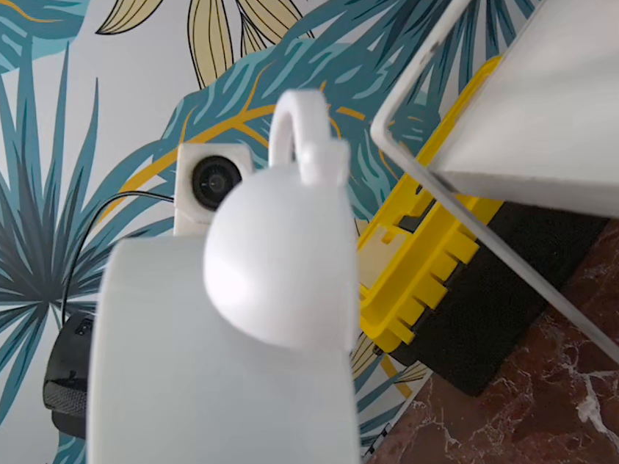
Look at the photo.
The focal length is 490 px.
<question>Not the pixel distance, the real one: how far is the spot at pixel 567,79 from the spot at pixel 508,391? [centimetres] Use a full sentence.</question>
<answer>The direct distance between the spot at pixel 567,79 and the spot at pixel 508,391 works out to 47.6 cm.</answer>
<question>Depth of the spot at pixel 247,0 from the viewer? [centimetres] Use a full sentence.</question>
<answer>From where the picture was taken, the spot at pixel 247,0 is about 62.8 cm away.</answer>
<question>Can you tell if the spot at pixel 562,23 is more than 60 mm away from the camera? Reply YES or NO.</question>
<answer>YES</answer>
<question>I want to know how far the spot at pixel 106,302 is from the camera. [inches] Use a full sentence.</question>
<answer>From the lens, the spot at pixel 106,302 is about 3.1 in away.</answer>
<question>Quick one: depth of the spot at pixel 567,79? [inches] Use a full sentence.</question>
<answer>The distance from the camera to the spot at pixel 567,79 is 5.2 in.</answer>
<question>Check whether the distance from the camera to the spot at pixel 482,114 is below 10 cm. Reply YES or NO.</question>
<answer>NO</answer>
